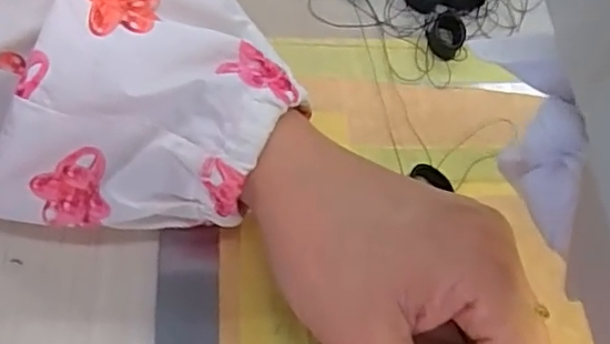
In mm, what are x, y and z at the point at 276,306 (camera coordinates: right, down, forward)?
(-10, 47, 239)

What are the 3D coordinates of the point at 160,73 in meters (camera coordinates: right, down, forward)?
(-0.046, -0.031, 0.199)

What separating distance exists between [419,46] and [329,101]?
0.052m

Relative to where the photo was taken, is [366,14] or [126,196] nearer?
[126,196]

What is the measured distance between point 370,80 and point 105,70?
0.131 meters

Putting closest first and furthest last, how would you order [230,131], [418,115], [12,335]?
[230,131]
[12,335]
[418,115]

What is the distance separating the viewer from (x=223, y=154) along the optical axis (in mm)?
202

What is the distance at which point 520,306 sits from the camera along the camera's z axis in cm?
19.0

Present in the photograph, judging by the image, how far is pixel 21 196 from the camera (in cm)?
21.6

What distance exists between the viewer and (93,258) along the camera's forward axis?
0.245 metres

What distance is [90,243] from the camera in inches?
9.73

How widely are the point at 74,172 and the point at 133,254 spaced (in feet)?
0.151

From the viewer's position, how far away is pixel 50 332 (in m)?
0.232

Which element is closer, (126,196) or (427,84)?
(126,196)

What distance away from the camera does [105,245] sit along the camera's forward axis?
247mm

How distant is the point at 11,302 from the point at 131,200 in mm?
66

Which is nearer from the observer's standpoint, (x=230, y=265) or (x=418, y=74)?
(x=230, y=265)

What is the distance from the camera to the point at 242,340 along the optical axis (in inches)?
9.28

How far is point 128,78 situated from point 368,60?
0.130 m

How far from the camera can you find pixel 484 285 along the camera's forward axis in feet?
0.621

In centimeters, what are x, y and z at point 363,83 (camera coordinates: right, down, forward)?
(2.6, -4.0, 28.5)

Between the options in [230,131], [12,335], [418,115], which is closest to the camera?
[230,131]
